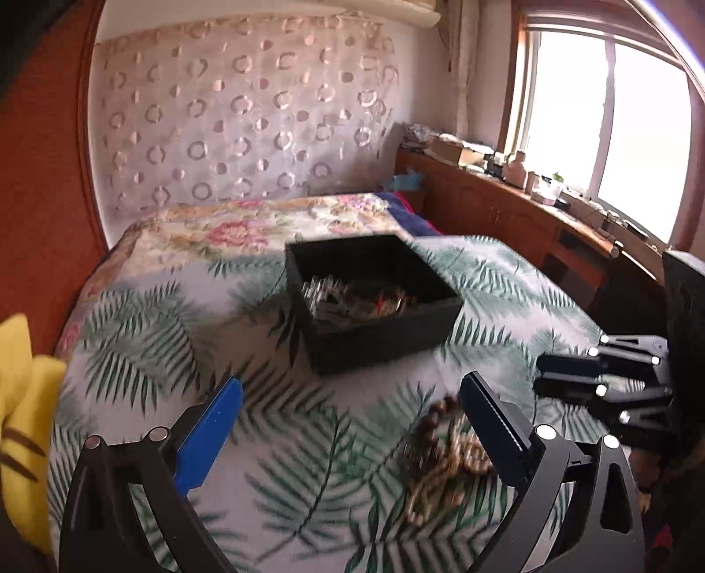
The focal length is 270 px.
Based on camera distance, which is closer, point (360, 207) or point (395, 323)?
point (395, 323)

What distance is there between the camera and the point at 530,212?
1.126 m

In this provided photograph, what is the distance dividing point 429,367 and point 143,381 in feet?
0.830

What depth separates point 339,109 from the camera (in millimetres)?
1658

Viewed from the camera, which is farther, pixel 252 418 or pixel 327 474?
pixel 252 418

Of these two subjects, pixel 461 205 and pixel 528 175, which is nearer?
pixel 528 175

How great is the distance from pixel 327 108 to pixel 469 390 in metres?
2.121

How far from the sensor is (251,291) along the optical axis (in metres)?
0.285

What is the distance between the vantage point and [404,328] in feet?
0.671

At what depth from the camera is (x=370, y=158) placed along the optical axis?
1.982 metres

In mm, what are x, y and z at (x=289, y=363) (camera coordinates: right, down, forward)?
(-52, 53, 216)

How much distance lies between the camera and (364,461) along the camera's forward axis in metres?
0.158

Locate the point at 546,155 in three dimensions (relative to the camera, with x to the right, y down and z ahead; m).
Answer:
(1.342, -0.995, 1.311)

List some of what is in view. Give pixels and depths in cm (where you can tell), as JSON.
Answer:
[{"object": "wooden cabinet", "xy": [529, 212], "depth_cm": 112.9}, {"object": "floral quilt", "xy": [265, 225], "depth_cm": 108.9}, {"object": "black open box", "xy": [375, 304], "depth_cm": 24.3}, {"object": "yellow cushion", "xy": [22, 388]}]

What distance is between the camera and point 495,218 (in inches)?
53.37

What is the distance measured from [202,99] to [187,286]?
1.851 meters

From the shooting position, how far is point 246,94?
1.359 m

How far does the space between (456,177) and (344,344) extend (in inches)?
68.26
